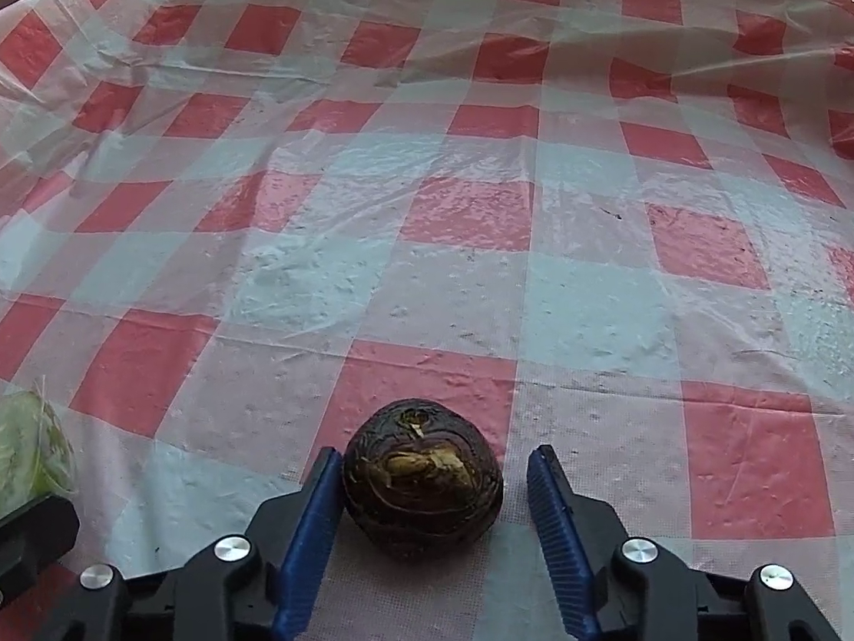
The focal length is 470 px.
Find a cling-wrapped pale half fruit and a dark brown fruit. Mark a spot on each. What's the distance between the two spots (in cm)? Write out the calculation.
Cling-wrapped pale half fruit: pixel (39, 470), depth ≈ 9.1 cm
Dark brown fruit: pixel (423, 477), depth ≈ 10.5 cm
Difference in the image plane ≈ 10.5 cm
Depth difference = 10.5 - 9.1 = 1.4 cm
Straight-line distance = √(difference in the image plane² + depth difference²) = √(10.5² + 1.4²) = 10.6 cm
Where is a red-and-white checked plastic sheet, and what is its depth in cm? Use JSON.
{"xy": [610, 186], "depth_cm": 22.4}
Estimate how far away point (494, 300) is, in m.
0.17
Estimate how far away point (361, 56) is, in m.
0.34
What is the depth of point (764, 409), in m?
0.13
